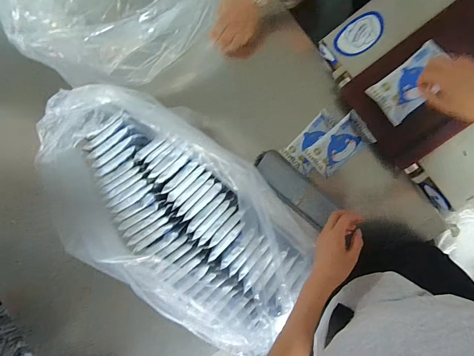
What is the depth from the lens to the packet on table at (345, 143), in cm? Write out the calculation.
Edge pixels: (314, 167), (365, 124)
Actual size parallel to the image plane ≈ 14.5 cm
Size in the image = √((365 - 314)² + (167 - 124)²) = 67 px
Focal length ≈ 280 px
Distance = focal length × actual size / size in the image = 280 × 14.5 / 67 = 60.6 cm
